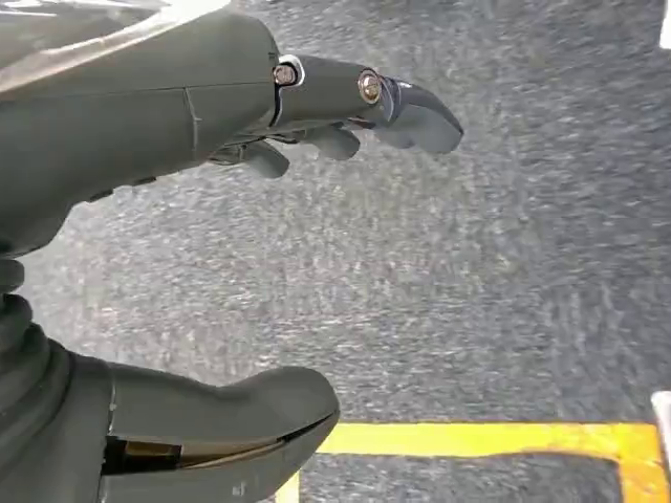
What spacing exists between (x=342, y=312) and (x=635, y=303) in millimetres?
410

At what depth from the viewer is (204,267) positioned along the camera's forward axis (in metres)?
0.913

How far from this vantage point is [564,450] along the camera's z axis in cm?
55.5

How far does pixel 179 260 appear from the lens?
950 mm

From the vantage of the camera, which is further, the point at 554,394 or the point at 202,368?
the point at 202,368

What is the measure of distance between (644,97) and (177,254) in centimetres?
85.9

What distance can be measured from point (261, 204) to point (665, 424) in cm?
70.1

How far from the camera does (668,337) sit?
530mm

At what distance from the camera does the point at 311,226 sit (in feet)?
2.654

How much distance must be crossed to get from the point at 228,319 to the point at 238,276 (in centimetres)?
8.4

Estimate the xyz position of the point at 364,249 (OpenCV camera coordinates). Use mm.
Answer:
(47, -3, 749)

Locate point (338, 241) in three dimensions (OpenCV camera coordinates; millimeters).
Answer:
(4, -17, 776)

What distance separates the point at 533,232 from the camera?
0.628m

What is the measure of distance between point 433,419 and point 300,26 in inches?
31.03

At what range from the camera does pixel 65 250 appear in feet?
3.762

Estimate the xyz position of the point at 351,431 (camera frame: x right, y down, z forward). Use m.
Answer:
(0.025, 0.277, 0.689)

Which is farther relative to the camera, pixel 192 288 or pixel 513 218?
pixel 192 288

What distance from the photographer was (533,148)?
654mm

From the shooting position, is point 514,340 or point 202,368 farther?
point 202,368

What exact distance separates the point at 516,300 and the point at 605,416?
17.4cm

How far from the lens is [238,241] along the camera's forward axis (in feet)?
2.902
